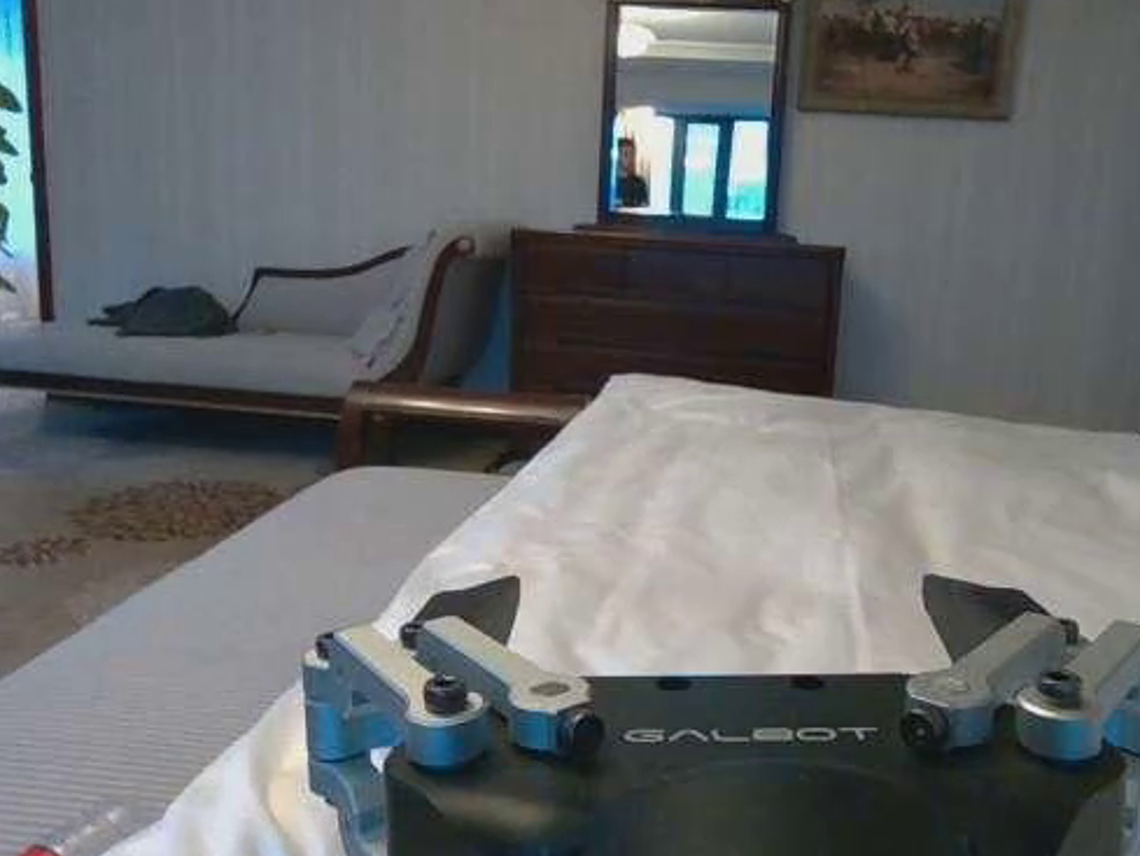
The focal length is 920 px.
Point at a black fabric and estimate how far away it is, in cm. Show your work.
Location: (169, 313)
Edges: (103, 311), (227, 311)
Size in pixels = 227 − 103 = 124 px
Physical size ≈ 47.9 cm
Distance from the camera = focal length × physical size / size in pixels = 920 × 47.9 / 124 = 355.4 cm
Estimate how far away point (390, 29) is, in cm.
352.3
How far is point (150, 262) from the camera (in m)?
3.756
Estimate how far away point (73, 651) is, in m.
0.982
